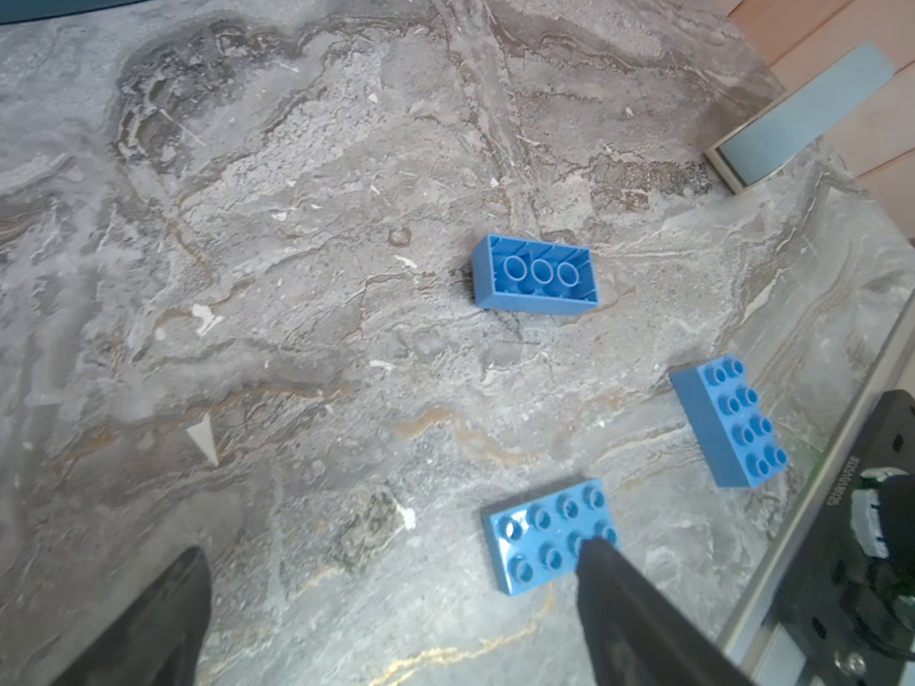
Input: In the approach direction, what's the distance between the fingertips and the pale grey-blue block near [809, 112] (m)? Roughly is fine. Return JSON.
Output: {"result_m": 0.26}
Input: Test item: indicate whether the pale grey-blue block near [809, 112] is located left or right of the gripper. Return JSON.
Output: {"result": "right"}
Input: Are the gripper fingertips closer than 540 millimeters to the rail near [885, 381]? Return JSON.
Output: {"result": true}
